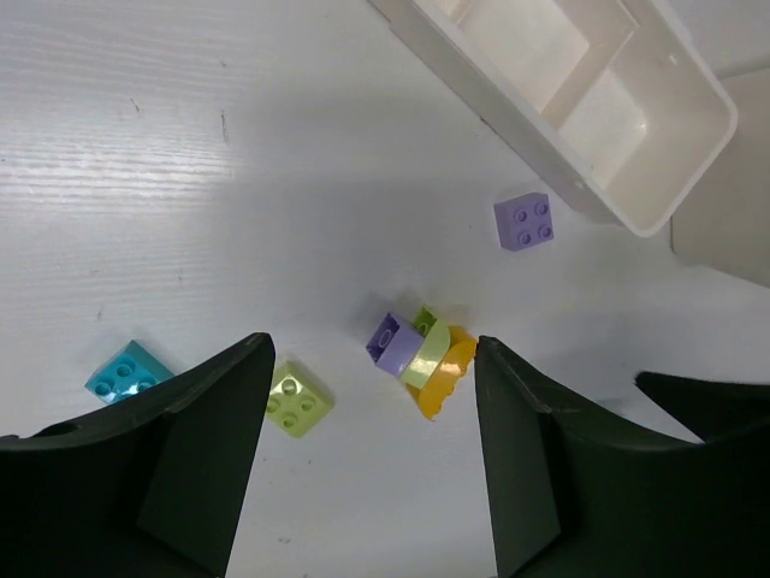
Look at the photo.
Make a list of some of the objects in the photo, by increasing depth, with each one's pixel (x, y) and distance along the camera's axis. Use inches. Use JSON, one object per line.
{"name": "teal toy block", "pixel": [132, 371], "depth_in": 10.7}
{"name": "purple toy block", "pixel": [395, 343], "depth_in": 11.8}
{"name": "green toy block", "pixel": [436, 332], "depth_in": 12.0}
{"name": "green toy block", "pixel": [296, 403], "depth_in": 12.0}
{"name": "purple toy block", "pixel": [525, 222], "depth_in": 12.2}
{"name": "white box", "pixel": [723, 224], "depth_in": 12.6}
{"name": "white plastic divided tray", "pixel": [612, 104], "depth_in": 12.9}

